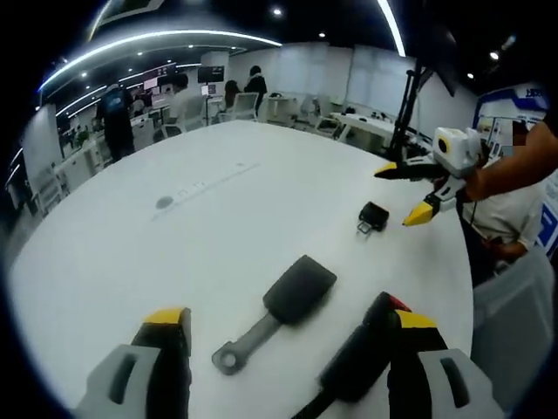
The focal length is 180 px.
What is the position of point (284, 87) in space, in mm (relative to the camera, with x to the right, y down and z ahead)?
(-81, -3659, 3915)

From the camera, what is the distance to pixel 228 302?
186 mm

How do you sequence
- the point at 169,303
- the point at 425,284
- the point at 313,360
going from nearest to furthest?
the point at 313,360 → the point at 169,303 → the point at 425,284

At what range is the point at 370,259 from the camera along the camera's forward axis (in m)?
0.25

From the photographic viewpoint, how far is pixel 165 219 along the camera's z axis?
10.71 inches

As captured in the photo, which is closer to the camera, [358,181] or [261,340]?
[261,340]

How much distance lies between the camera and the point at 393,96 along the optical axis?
2.79 m

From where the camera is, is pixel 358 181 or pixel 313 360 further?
pixel 358 181

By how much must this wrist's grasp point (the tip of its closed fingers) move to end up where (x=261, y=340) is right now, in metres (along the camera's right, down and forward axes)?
(-0.030, 0.056, 0.043)

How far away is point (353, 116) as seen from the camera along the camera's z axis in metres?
1.84

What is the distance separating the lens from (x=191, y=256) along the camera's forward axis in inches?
8.90

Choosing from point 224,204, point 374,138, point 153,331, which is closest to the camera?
point 153,331

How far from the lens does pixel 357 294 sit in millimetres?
207

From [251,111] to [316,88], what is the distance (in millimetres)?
2368

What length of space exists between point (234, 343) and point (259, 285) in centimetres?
7.6

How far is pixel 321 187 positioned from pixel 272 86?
5.20 m

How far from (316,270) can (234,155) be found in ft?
1.40

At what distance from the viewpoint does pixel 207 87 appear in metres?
2.75

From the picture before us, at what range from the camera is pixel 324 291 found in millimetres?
187

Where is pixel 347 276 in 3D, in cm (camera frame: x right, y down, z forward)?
(7.9, 6.7, 22.8)

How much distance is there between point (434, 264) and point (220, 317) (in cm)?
34.6

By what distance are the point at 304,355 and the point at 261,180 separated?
1.114ft

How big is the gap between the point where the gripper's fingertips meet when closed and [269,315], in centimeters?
7.4

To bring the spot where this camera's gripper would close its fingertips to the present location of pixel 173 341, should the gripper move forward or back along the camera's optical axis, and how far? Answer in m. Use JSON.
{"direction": "back", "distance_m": 0.056}

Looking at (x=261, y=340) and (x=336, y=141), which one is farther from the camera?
(x=336, y=141)

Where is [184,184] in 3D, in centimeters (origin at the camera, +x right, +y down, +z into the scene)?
(-23.1, -9.1, 35.9)

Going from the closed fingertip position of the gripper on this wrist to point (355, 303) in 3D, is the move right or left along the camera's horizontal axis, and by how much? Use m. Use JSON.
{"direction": "right", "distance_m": 0.078}
